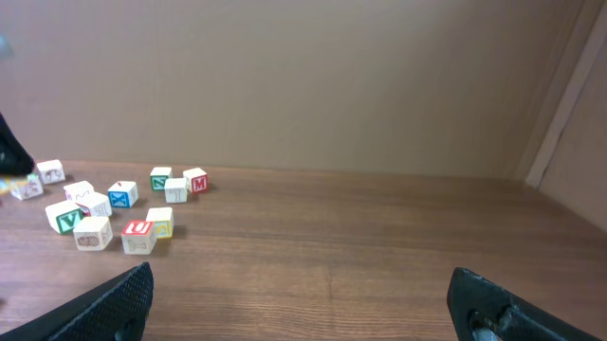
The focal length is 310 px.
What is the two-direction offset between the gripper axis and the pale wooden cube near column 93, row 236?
0.253 metres left, 0.156 metres down.
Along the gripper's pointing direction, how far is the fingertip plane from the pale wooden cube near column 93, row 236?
0.229 metres.
